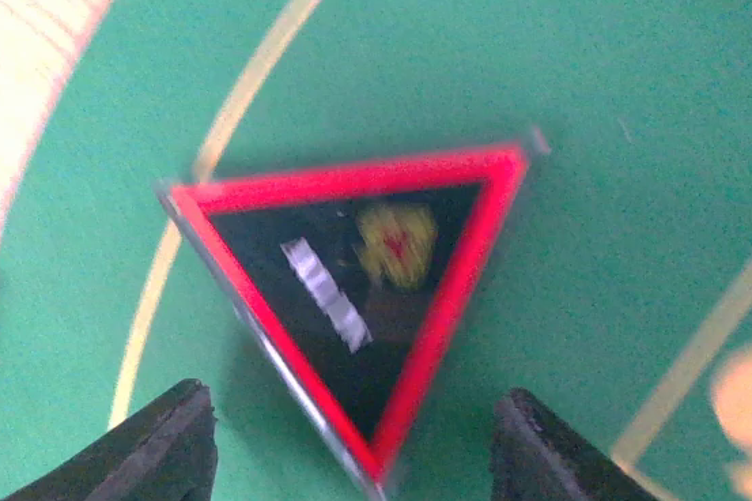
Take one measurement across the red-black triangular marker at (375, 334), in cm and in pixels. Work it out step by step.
Real size: about 5.1 cm
Edge pixels: (351, 163), (394, 463)
Size in pixels = sqrt((394 - 351)^2 + (463 - 163)^2) = 303 px
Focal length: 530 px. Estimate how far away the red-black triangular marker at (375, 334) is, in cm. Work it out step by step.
Depth = focal length * real size / size in pixels = 530 * 5.1 / 303 = 8.9 cm
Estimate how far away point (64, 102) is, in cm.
10.7
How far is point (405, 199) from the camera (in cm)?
8.8
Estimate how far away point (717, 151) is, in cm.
9.0
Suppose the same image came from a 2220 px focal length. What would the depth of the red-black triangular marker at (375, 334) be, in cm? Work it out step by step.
Depth = focal length * real size / size in pixels = 2220 * 5.1 / 303 = 37.4 cm
